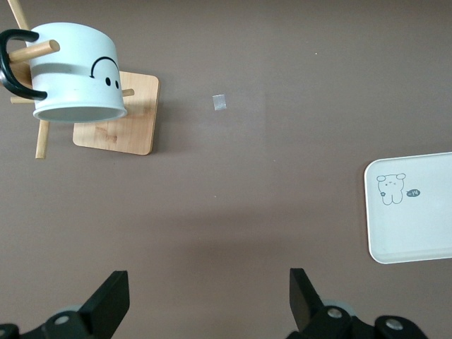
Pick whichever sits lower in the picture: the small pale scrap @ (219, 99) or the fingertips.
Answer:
The fingertips are lower in the picture.
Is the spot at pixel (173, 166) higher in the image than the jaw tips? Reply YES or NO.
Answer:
YES.
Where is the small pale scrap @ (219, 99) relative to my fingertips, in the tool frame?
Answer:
Move 0.3 in left, 6.9 in up and 16.0 in forward.
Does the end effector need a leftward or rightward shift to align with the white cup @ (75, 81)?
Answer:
I'm going with left.
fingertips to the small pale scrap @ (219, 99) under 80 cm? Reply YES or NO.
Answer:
YES
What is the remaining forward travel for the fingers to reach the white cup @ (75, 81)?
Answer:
The white cup @ (75, 81) is 4.7 in ahead.
